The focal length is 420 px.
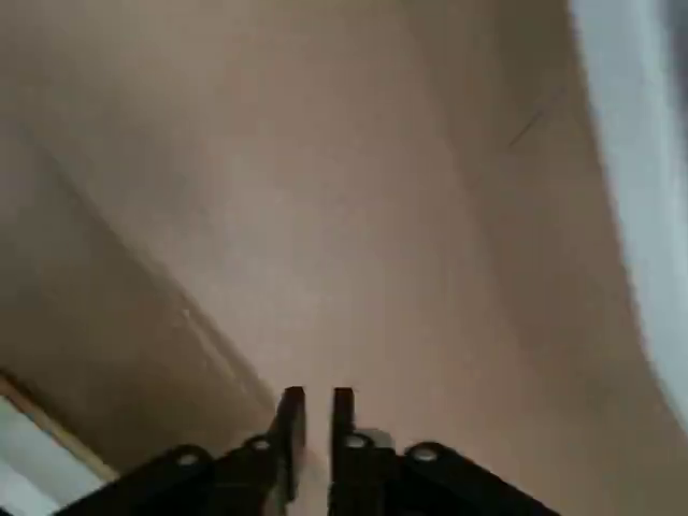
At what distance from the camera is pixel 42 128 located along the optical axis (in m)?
0.286

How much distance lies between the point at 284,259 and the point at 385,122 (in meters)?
0.117

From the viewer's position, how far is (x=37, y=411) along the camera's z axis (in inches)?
16.55

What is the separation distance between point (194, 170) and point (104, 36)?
92 millimetres

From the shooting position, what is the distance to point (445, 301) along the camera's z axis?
0.283m

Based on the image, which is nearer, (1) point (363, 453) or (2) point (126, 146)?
(1) point (363, 453)

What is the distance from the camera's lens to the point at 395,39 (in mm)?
218

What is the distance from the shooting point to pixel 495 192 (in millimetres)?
244

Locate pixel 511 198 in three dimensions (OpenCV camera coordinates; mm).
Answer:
(97, -36, 243)

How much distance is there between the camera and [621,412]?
0.966 feet

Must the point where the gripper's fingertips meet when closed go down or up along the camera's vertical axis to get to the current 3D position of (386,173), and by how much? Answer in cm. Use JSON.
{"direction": "up", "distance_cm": 10.7}

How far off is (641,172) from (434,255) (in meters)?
0.118

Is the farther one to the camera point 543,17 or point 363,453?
point 543,17

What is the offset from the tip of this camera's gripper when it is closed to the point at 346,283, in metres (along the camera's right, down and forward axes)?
(0.009, -0.038, 0.137)

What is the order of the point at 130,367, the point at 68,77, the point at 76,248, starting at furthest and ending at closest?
the point at 130,367 > the point at 76,248 > the point at 68,77

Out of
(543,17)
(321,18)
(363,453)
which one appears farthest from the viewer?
(321,18)

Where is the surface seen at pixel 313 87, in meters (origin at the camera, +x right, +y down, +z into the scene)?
(-0.018, -0.099, 0.238)

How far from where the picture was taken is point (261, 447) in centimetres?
10.8

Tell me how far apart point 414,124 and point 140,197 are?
0.197 metres

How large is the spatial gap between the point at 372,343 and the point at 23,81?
297mm

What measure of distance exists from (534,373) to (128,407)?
37.2 centimetres

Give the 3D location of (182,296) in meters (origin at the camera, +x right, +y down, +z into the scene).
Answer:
(-0.129, 0.029, 0.329)

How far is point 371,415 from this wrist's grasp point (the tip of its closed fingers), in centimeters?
20.7

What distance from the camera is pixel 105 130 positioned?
27.7 centimetres

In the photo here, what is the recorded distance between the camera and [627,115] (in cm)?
20.6

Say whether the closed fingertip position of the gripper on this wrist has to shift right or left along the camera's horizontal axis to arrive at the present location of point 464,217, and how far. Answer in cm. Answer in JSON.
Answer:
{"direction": "right", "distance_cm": 8.1}

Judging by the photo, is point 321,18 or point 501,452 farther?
point 501,452
